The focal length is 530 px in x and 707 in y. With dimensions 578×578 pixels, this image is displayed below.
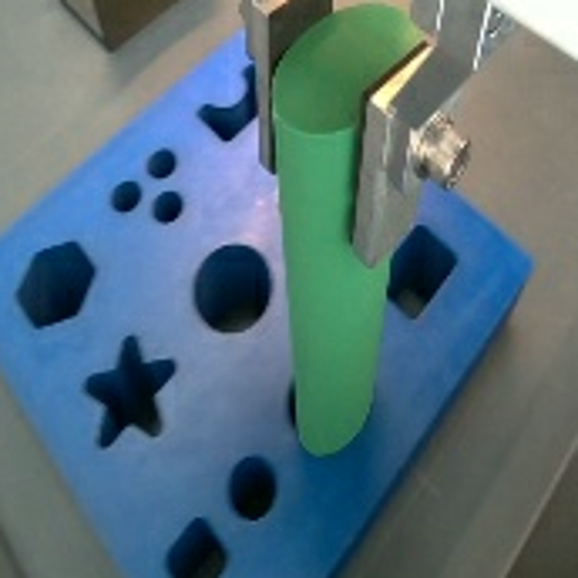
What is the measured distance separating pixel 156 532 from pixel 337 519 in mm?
80

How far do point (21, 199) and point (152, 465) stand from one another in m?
0.217

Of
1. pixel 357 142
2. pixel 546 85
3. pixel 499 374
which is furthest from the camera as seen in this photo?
pixel 546 85

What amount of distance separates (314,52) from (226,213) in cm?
18.0

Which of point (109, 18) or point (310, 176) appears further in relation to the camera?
point (109, 18)

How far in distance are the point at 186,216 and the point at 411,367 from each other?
0.141 metres

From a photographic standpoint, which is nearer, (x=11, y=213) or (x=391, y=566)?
(x=391, y=566)

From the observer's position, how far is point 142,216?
30.5 centimetres

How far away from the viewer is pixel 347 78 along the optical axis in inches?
4.89

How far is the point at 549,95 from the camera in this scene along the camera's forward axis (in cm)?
40.3

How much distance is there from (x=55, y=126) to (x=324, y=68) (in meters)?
0.346

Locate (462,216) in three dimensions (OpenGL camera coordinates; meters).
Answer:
(0.098, 0.031, -0.296)

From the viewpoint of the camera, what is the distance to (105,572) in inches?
10.76

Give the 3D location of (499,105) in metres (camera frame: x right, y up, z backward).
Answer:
(0.162, 0.106, -0.400)

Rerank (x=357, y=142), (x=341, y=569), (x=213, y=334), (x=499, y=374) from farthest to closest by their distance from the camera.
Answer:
(x=499, y=374)
(x=213, y=334)
(x=341, y=569)
(x=357, y=142)

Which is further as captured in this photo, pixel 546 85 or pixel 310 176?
pixel 546 85

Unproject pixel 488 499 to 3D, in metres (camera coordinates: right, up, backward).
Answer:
(0.108, -0.085, -0.279)

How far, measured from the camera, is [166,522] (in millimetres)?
233

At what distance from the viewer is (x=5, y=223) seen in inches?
14.66

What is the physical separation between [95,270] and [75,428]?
0.069 meters

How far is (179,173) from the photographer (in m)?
0.317

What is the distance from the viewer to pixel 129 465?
24.5cm

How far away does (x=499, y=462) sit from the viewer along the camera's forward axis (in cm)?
28.7
